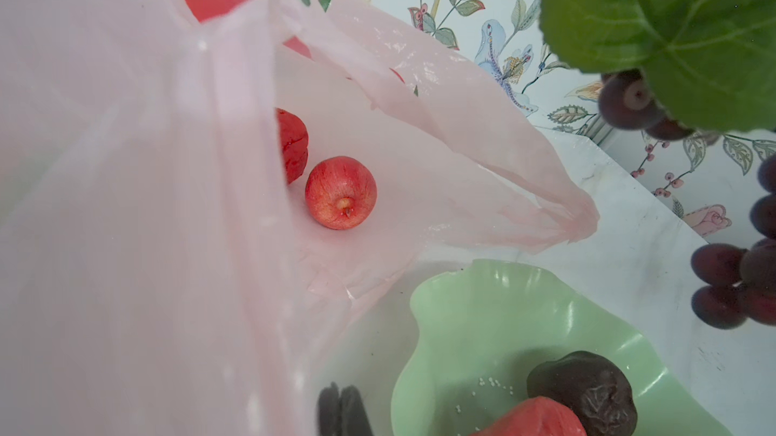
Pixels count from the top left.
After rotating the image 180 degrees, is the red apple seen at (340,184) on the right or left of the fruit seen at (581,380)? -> right
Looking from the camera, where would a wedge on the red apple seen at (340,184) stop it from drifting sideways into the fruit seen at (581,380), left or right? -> right
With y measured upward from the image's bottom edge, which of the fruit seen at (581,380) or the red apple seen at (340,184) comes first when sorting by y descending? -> the red apple
